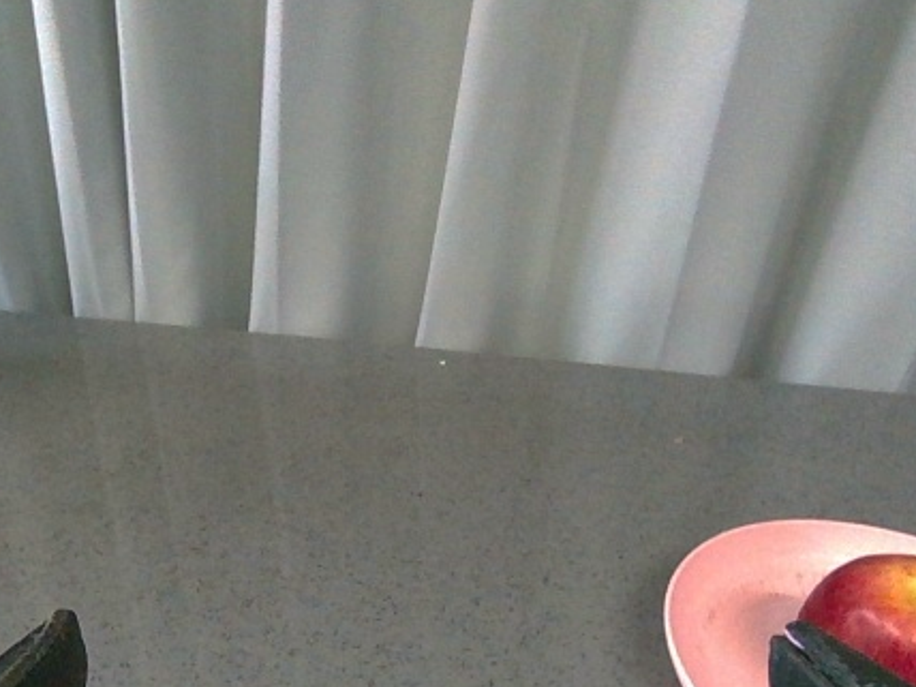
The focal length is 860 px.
does the apple near [906, 611] fall within 10 cm of gripper tips
Answer: No.
